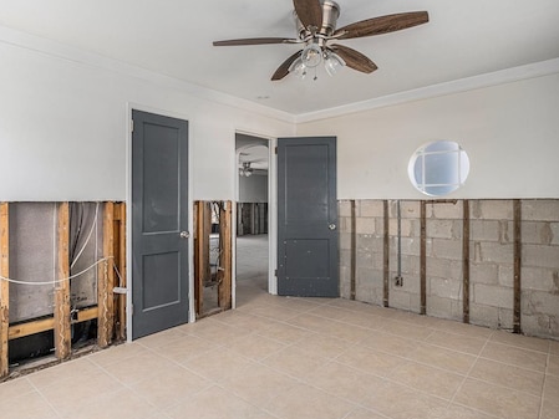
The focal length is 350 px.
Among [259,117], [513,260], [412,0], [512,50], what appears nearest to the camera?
[412,0]

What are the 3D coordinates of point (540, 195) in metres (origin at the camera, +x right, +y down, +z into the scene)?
(2.62, -0.14, 3.74)

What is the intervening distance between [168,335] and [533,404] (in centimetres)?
303

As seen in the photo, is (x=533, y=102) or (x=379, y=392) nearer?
(x=379, y=392)

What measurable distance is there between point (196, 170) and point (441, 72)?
112 inches

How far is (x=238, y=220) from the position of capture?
14.4 m

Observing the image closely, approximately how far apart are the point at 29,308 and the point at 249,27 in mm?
2954

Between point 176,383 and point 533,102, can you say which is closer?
point 176,383

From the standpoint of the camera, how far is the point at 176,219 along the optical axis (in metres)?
3.81

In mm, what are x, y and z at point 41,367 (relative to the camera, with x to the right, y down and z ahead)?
(-1949, 1292, 2784)

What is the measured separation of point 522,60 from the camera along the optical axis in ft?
11.6

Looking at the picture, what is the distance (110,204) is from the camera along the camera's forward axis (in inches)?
128

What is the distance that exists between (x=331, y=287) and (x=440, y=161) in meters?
2.19

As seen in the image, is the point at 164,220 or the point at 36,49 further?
the point at 164,220

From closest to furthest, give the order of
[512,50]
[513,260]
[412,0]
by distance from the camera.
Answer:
[412,0], [512,50], [513,260]

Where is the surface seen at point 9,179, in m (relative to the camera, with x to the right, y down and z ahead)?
(-2.14, -0.24, 2.65)

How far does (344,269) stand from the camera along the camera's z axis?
200 inches

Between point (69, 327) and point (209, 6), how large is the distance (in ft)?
9.29

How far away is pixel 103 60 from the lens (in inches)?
124

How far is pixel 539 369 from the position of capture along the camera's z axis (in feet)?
9.91

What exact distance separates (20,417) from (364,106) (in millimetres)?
4693

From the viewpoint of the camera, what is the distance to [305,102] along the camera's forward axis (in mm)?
4790

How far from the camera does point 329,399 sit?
8.10 ft
